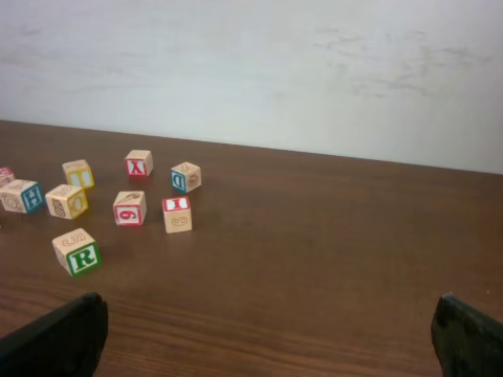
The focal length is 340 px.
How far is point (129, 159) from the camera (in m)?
0.506
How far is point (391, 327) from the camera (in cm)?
30.1
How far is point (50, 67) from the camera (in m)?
0.634
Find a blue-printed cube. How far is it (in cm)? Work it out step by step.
Pixel: (21, 194)
Edges: (16, 179), (27, 213)
Apparent size = √((27 - 16)² + (213 - 179)²) = 36 px
Actual size ≈ 4.6 cm
Distance = focal length · actual size / apparent size = 340 · 4.6 / 36 = 43.4 cm
